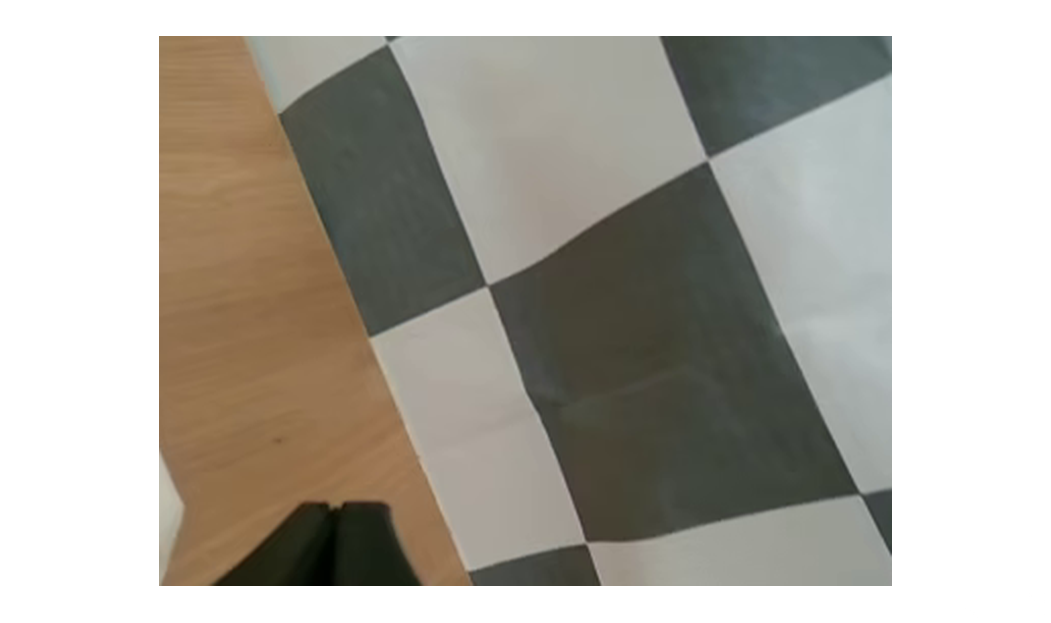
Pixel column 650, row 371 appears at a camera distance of 0.391 m.
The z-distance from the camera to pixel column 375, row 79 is 0.455 m.
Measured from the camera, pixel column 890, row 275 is 0.326 m away.
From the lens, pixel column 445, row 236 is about 0.455 m away.
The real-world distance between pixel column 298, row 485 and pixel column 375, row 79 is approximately 0.235 m.
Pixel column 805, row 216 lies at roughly 0.336 m from the camera.
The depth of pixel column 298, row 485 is 0.384 m.
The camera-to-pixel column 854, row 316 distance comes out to 0.334 m.
